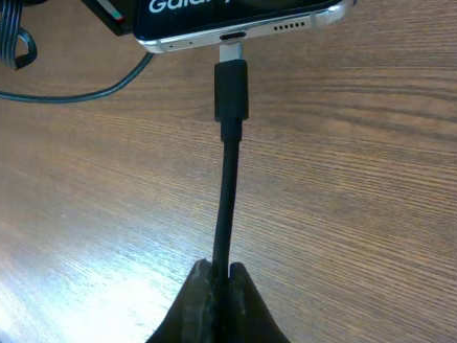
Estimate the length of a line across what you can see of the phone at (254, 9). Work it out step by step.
True span ~ 6.8 cm
Edge pixels: (136, 9), (347, 9)
Span in the image = 347 - 136 = 211 px
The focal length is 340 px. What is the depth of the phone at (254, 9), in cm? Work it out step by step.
Distance from the camera = focal length * true span / span in the image = 340 * 6.8 / 211 = 11.0 cm
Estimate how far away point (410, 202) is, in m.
0.187
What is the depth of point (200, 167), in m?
0.277
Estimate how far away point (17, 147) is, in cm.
47.6
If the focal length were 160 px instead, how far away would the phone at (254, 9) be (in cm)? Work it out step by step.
Distance from the camera = focal length * true span / span in the image = 160 * 6.8 / 211 = 5.2 cm
